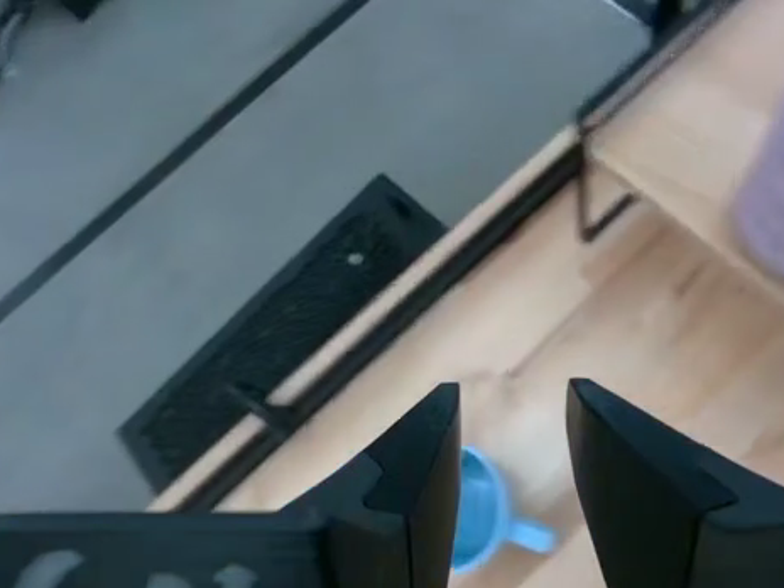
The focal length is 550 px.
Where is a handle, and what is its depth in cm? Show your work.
Location: (531, 534)
Edge pixels: (511, 527), (553, 544)
Apparent size = sqrt((553 - 511)^2 + (544 - 527)^2) = 45 px
Real size ≈ 3.0 cm
Depth = focal length * real size / apparent size = 550 * 3.0 / 45 = 36.7 cm
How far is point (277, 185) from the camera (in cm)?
159.0
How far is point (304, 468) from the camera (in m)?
0.490
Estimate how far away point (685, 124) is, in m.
0.347
